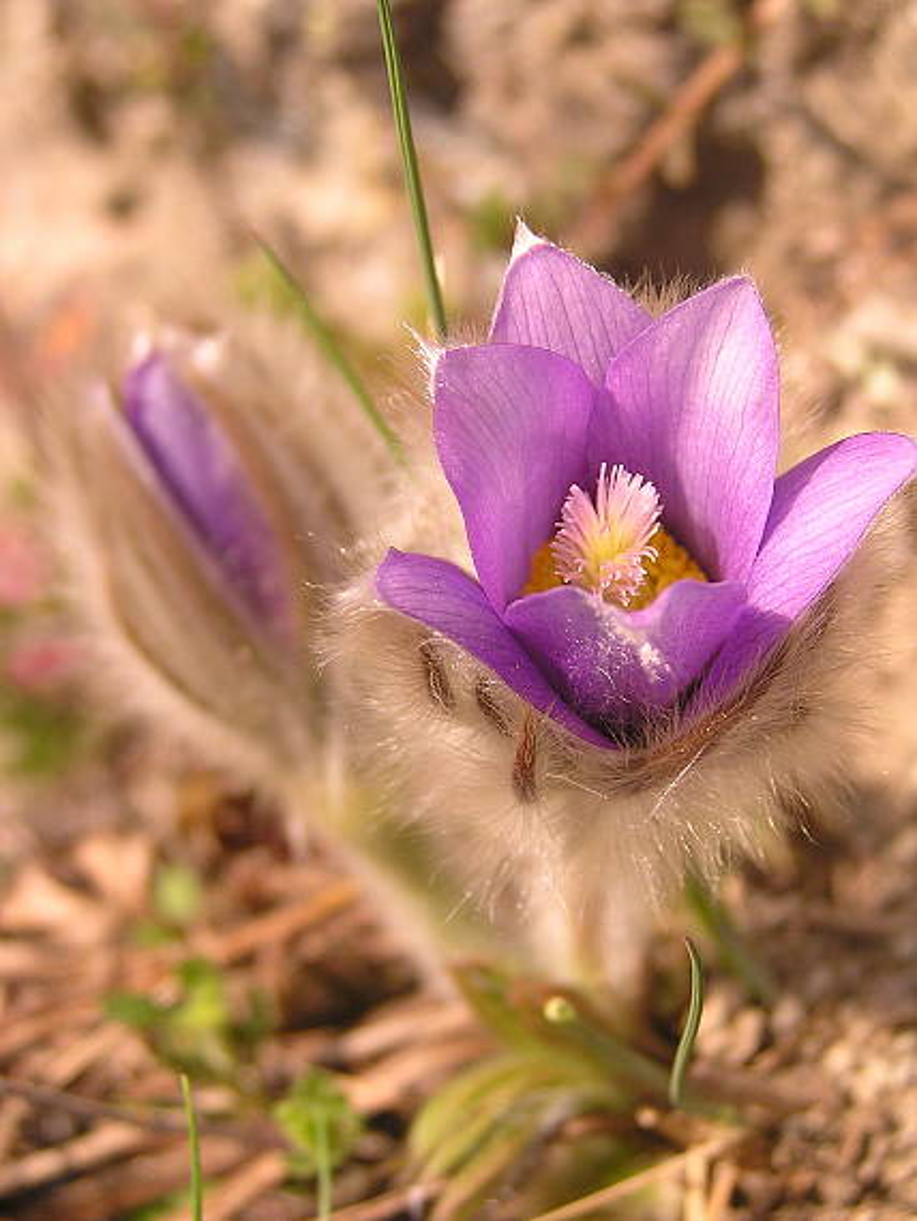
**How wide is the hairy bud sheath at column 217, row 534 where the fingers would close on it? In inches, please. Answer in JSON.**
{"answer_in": 1.1}

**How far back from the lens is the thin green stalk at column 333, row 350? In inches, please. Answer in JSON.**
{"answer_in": 7.1}

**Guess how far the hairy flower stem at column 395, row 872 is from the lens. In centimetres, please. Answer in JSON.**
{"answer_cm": 19.3}

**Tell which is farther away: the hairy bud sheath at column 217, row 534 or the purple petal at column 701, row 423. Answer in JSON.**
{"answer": "hairy bud sheath"}

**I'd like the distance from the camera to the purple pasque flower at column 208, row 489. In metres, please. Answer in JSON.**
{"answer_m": 0.184}

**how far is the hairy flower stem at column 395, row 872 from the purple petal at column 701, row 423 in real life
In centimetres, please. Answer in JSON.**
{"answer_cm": 6.2}

